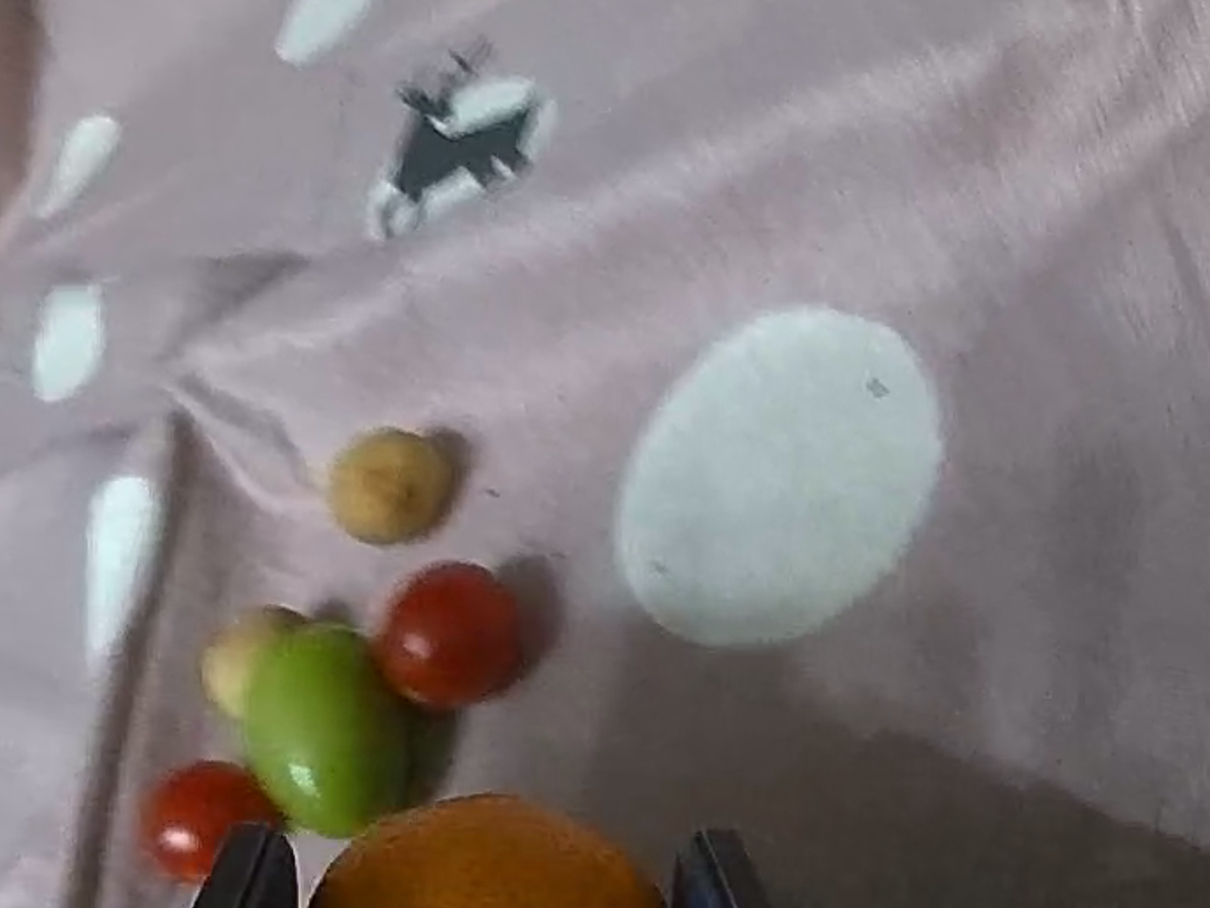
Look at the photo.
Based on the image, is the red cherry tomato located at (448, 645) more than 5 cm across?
No.
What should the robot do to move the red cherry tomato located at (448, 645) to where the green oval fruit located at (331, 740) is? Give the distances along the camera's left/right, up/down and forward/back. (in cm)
left 2.2; down 1.8; forward 0.0
